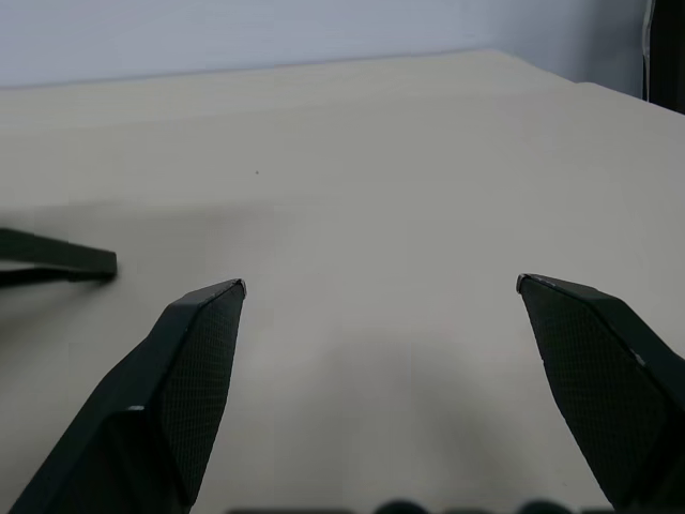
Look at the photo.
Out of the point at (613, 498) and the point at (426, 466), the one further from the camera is the point at (426, 466).
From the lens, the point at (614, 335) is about 6.9 centimeters away.
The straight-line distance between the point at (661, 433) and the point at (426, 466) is 6.6 centimeters.
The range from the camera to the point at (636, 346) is 6.6 centimeters.
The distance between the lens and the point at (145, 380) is 6.1 centimeters.
